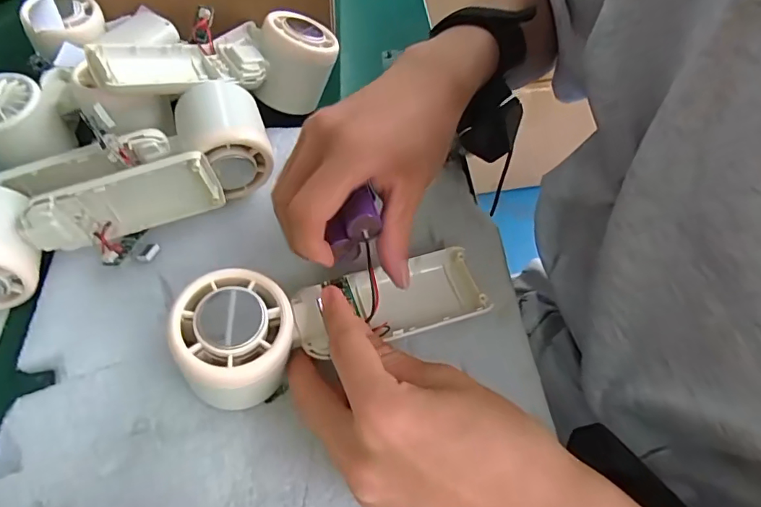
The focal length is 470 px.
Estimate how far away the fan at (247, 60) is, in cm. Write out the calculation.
Edges: (86, 45), (330, 75)
True span ≈ 16.9 cm
Apparent span = √((330 − 86)² + (75 − 45)²) = 246 px
Distance from the camera = focal length × true span ÷ apparent span = 470 × 16.9 ÷ 246 = 32.3 cm
